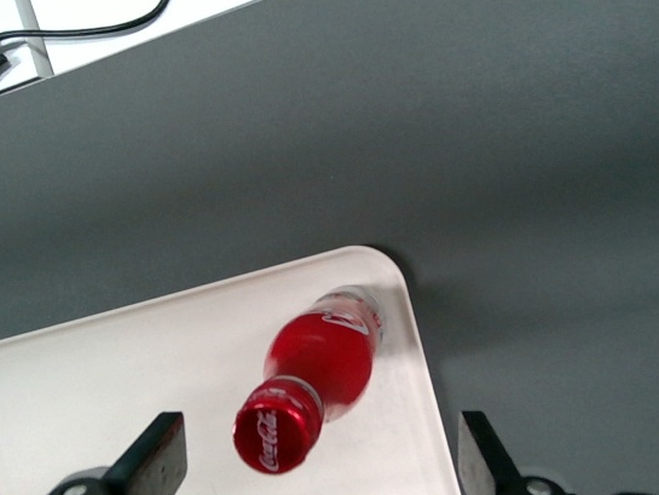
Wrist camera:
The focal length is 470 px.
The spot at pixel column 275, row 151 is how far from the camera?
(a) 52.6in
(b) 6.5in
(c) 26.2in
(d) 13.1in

(d) 13.1in

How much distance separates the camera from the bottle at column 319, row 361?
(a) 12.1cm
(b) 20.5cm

(b) 20.5cm

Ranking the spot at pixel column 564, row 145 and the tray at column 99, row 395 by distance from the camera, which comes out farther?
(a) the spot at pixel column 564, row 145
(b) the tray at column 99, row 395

(b) the tray at column 99, row 395

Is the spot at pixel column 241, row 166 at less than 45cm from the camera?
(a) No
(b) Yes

(b) Yes

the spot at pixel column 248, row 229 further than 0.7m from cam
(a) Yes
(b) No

(b) No

